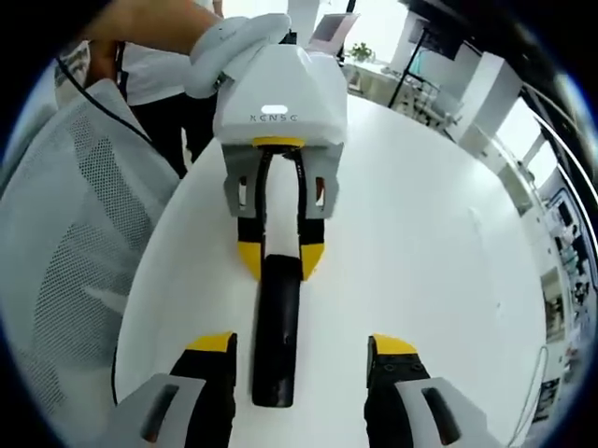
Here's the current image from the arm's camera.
Guess how far point (415, 121) is from the lens.
[A] 22.2 in
[B] 38.4 in
[A] 22.2 in
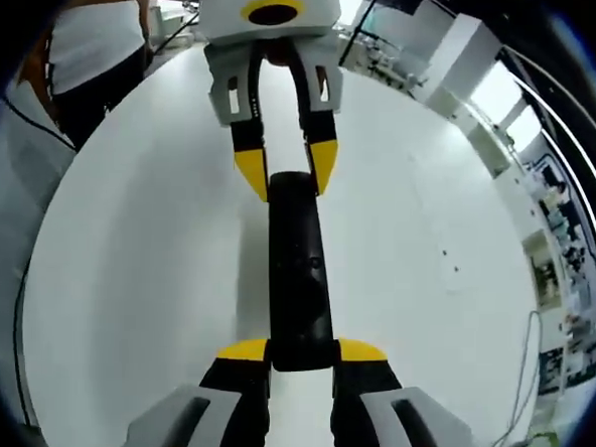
Guess how far point (352, 214) is from the lens.
[A] 14.5 in
[B] 6.9 in
[C] 4.7 in
[D] 10.0 in
[D] 10.0 in
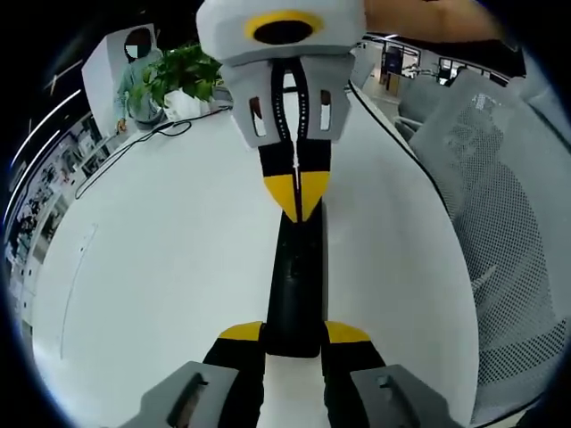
Guess how far point (235, 310) is from the lens.
[A] 5.4 in
[B] 3.4 in
[A] 5.4 in
